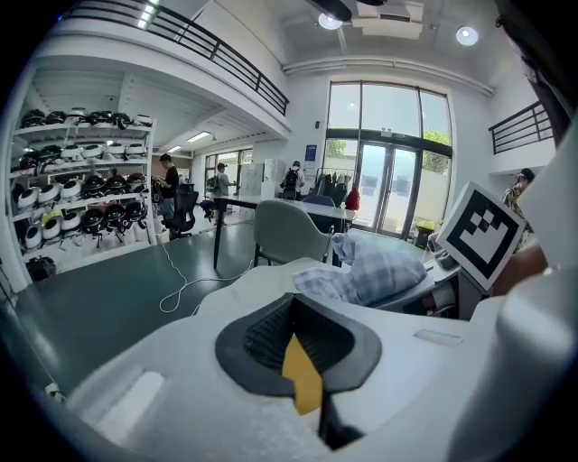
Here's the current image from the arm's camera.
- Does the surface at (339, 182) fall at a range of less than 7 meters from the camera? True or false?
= true
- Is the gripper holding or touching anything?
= It doesn't appear to be holding anything.
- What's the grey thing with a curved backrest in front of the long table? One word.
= Chair
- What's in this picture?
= A fisheye view of a bright, high-ceilinged workspace with shelves of black and white equipment on the left, chairs and a table in the middle, tall glass doors at the back and a few people around.
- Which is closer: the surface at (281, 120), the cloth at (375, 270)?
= cloth at (375, 270)
